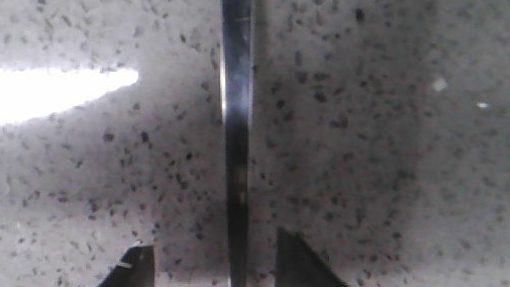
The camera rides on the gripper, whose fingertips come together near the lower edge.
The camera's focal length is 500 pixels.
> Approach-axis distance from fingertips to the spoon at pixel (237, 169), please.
21 mm
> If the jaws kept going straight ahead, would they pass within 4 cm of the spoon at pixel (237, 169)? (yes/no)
yes
